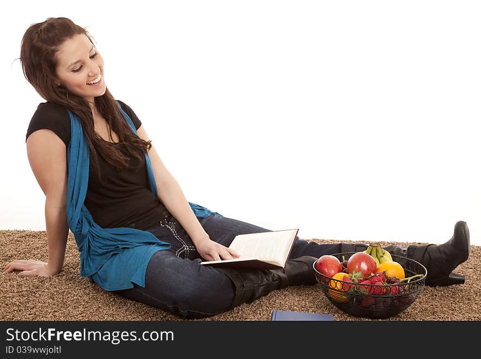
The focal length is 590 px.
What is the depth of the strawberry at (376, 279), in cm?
170.3
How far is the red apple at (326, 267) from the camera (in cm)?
182.3
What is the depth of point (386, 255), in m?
1.853
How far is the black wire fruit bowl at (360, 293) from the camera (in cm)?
173.2
